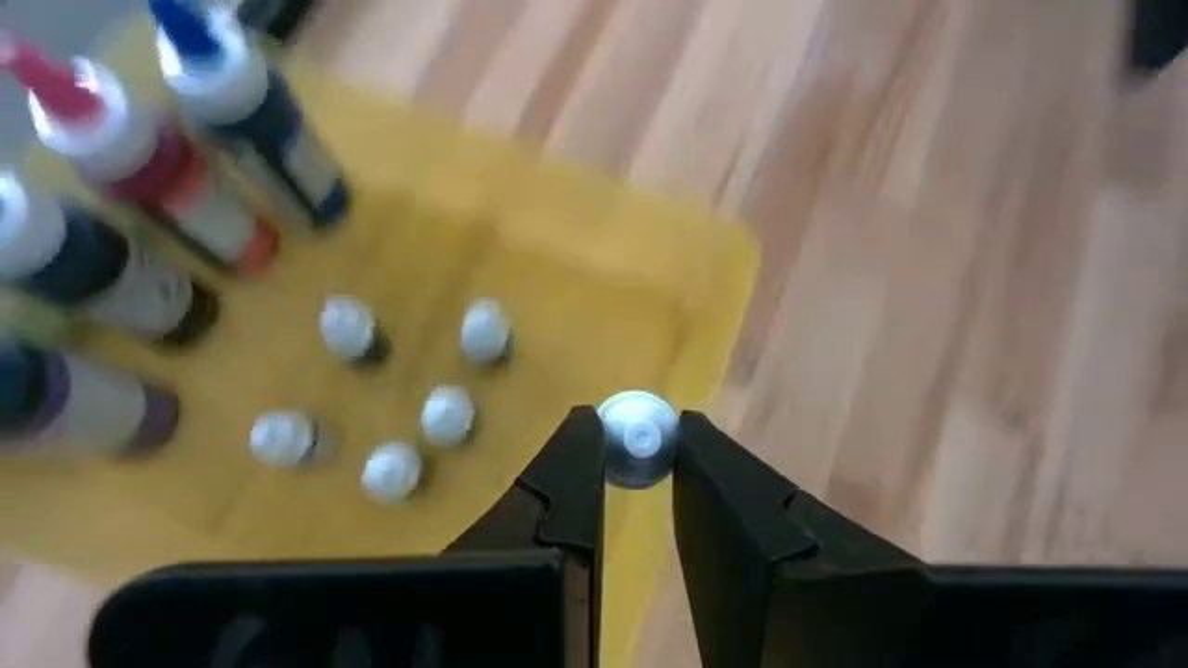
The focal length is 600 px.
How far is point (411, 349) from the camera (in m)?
0.262
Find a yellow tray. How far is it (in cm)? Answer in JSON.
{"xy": [617, 269], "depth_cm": 27.8}
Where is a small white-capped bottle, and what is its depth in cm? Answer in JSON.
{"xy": [390, 479], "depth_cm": 21.2}
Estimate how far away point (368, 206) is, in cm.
27.8
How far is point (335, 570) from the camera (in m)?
0.035
